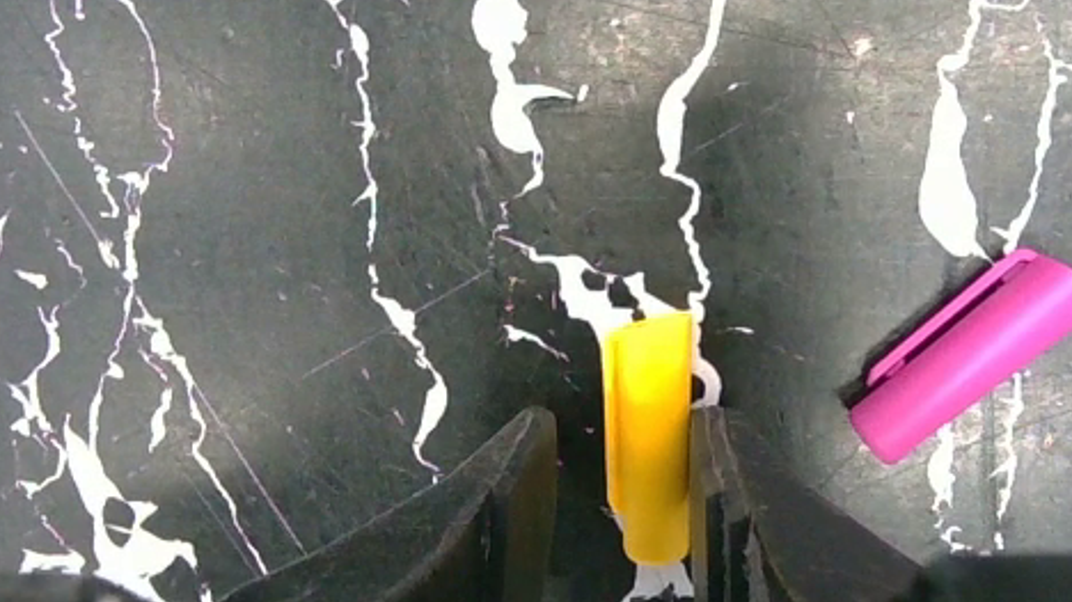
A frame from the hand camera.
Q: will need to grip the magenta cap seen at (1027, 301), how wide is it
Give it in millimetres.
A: 14 mm.
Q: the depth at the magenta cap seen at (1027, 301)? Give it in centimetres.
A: 13 cm.
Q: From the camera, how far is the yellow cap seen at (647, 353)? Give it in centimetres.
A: 14 cm.
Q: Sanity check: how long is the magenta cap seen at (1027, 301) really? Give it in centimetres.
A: 4 cm.
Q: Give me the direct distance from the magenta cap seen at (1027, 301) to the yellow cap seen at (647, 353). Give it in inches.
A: 2 in.
